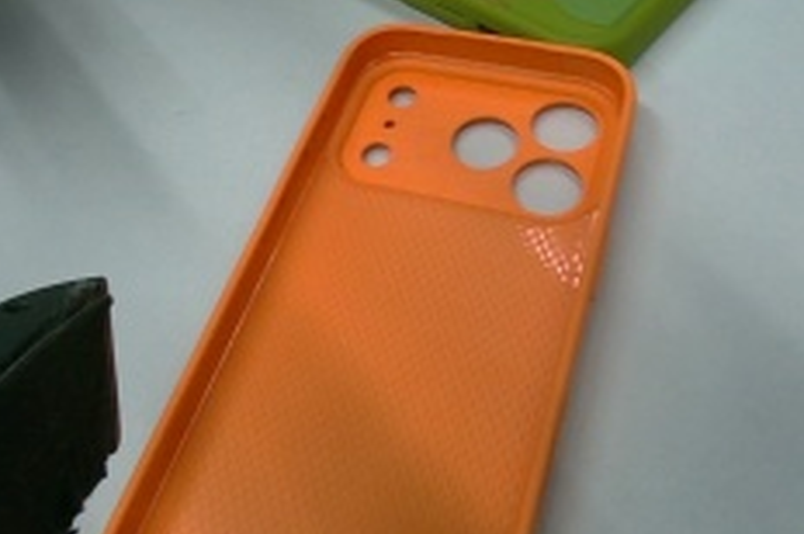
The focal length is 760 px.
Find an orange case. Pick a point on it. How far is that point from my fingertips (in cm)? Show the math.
Where the fingertips would meet: pixel (461, 290), depth: about 11.2 cm
Orange case: pixel (396, 365), depth: about 16.1 cm
Ahead = object depth - fingertip depth = 16.1 - 11.2 = 4.9 cm
Right of the fingertips: about -1.0 cm
Down from the fingertips: about 1.9 cm
Straight-line distance = sqrt(ahead^2 + right^2 + down^2) = sqrt(4.9^2 + (-1.0)^2 + 1.9^2) = 5.3 cm
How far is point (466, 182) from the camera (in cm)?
18.6
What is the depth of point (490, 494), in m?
0.144
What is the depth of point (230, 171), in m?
0.199
